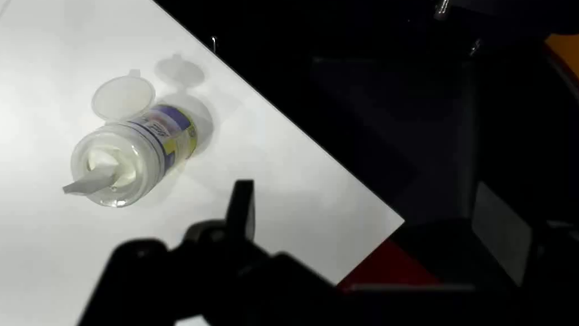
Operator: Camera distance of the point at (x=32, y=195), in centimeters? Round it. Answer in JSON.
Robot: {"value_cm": 80}
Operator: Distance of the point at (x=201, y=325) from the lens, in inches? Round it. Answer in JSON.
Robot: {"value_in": 34}
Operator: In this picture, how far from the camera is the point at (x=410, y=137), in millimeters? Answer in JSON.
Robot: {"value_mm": 1067}
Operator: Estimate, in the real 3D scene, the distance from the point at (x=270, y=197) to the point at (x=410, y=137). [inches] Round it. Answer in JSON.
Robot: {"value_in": 19}
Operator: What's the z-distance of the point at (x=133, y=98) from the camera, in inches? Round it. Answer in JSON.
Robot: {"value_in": 22}
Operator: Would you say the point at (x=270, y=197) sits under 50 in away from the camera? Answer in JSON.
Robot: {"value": true}
